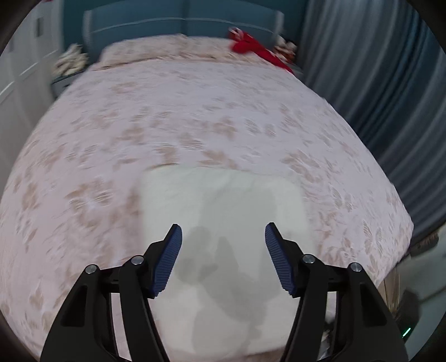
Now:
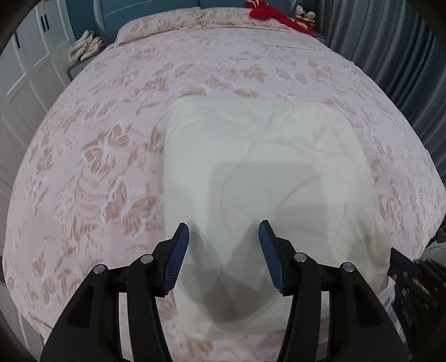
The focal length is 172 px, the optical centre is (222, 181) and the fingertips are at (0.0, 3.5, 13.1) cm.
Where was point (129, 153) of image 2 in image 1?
[110, 213]
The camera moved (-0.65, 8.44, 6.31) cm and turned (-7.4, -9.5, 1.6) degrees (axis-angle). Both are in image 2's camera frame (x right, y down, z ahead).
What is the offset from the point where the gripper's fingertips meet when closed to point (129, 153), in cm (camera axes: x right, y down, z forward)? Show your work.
Match in image 1: (110, 213)
Lens distortion: too large to triangulate
Estimated depth ≈ 29.4 cm
Right of the camera ≈ -18.1 cm
Down from the camera ≈ -5.3 cm
From the fingertips = (right, down, depth) - fingertips = (-18.1, -5.3, 29.4) - (0.0, 3.5, 13.1) = (-18.1, -8.8, 16.3) cm
Between the fingers? no
